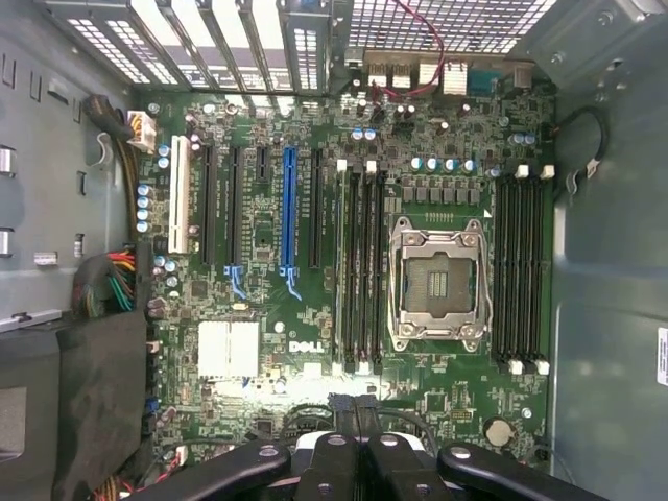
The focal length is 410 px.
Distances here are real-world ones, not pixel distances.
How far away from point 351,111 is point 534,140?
0.149m

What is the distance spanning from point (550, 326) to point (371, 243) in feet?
0.518

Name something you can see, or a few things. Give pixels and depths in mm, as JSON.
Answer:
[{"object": "socket", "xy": [437, 283], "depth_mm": 322}]

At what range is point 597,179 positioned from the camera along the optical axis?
0.920 feet

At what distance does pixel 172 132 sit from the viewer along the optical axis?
31.8 centimetres

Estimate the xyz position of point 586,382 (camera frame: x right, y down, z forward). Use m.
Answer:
(0.177, 0.089, 0.285)

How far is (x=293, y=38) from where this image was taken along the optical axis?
0.234 metres

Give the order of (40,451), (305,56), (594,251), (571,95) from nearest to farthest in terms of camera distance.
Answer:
(40,451) → (305,56) → (594,251) → (571,95)

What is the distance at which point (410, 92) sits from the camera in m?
0.314

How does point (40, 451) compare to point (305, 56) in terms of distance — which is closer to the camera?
point (40, 451)

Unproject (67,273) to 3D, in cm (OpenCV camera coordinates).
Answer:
(-15.9, 1.1, 24.4)

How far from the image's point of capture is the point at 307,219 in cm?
32.1

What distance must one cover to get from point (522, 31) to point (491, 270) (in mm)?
169

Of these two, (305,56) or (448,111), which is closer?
(305,56)

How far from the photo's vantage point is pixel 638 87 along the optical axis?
243 millimetres

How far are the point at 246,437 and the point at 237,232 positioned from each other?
0.526ft

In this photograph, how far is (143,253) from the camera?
0.302 meters

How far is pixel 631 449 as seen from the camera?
240mm
